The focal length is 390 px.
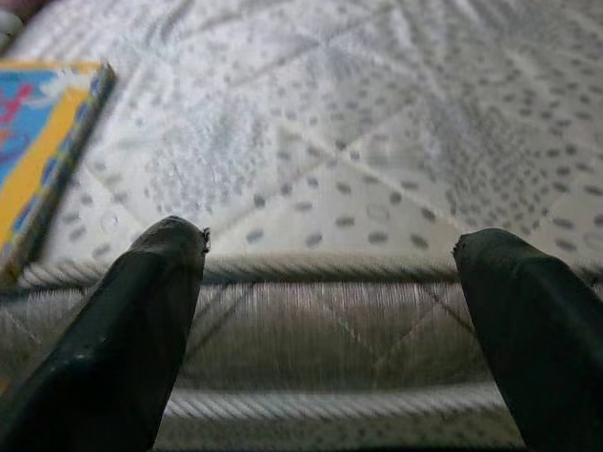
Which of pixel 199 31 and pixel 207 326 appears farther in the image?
pixel 199 31

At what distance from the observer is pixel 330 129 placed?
23.8cm

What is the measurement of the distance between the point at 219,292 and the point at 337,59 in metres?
0.212

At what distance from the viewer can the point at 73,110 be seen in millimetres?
250

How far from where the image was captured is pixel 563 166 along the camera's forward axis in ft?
0.692

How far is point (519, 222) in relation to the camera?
18.5 cm

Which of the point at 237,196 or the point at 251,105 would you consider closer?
the point at 237,196

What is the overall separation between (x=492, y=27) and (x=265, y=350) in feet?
1.062

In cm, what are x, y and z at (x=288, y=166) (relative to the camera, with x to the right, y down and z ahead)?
(-0.8, -3.3, 21.7)

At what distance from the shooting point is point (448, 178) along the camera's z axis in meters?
0.206

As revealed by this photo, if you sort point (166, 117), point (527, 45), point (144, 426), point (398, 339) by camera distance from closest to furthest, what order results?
1. point (144, 426)
2. point (398, 339)
3. point (166, 117)
4. point (527, 45)

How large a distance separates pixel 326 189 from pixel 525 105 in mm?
151

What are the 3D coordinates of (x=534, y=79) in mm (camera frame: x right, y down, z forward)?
(163, -102, 270)

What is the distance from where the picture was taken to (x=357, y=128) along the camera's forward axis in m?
0.238

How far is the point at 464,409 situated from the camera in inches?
7.50

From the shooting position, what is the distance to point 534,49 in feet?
0.983

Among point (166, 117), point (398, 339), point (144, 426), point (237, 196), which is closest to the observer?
point (144, 426)

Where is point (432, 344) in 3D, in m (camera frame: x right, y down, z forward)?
(0.058, 0.053, 0.173)

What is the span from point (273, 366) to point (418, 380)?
0.068 m

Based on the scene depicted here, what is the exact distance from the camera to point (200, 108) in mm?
259

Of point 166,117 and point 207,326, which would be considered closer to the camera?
point 207,326

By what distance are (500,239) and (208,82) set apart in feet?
0.821

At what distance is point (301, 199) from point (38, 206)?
0.132 meters
